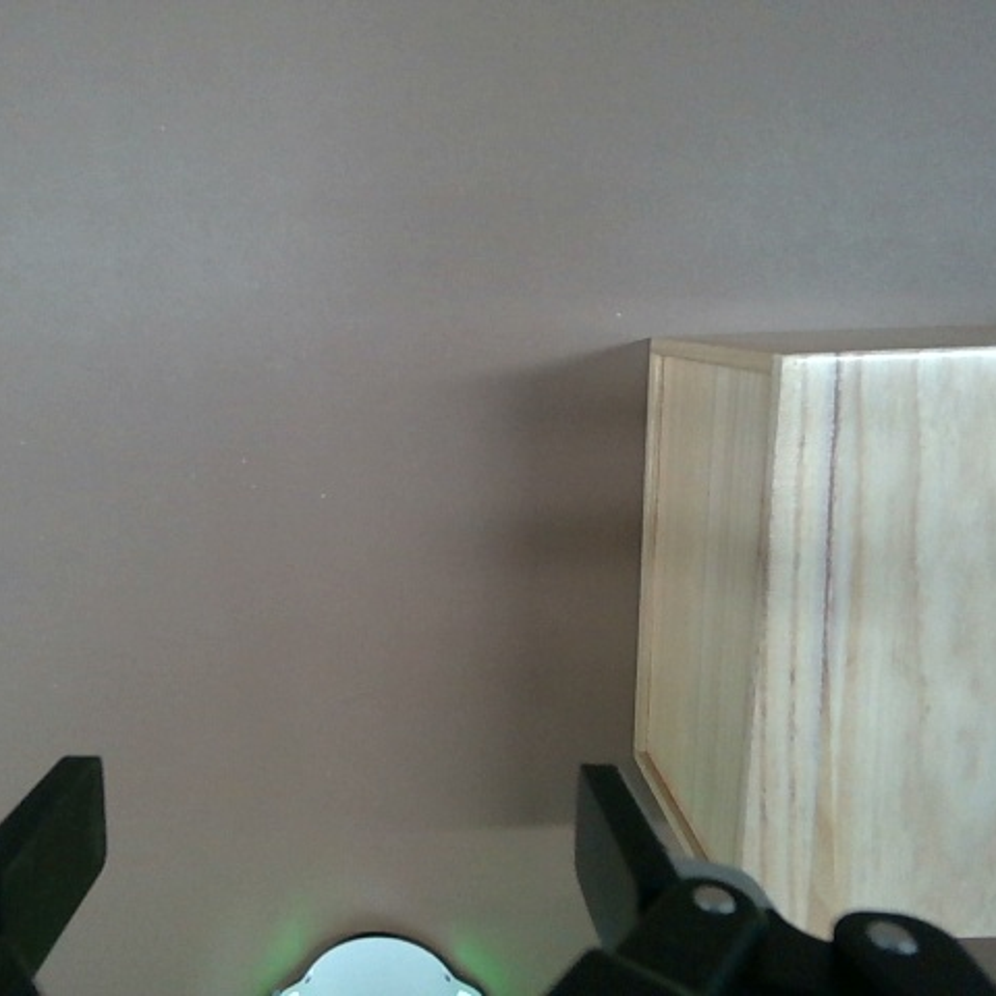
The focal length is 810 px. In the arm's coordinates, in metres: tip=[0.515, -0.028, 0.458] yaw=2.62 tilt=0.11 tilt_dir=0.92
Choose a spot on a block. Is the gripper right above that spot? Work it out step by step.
Block: pixel (845, 700)
Where the gripper would land: (387, 469)
Error right in the picture ≈ 0.249 m
Error up in the picture ≈ -0.099 m
Picture right, in the arm's axes = (cos(yaw), sin(yaw)) = (cos(2.62), sin(2.62)) = (-0.867, 0.498)
Picture up, in the arm's axes = (-sin(yaw), cos(yaw)) = (-0.498, -0.867)
Move = error right × picture right + error up × picture up = 0.249 × (-0.867, 0.498) + (-0.099) × (-0.498, -0.867) = (-0.167, 0.210) m
New position = tip + move = (0.515, -0.028) + (-0.167, 0.210) = (0.348, 0.182) m
Distance to move = √((-0.167)² + 0.210²) = 0.268 m
Lined up (within 0.02 m)? 0.268 ≥ 0.02, so no
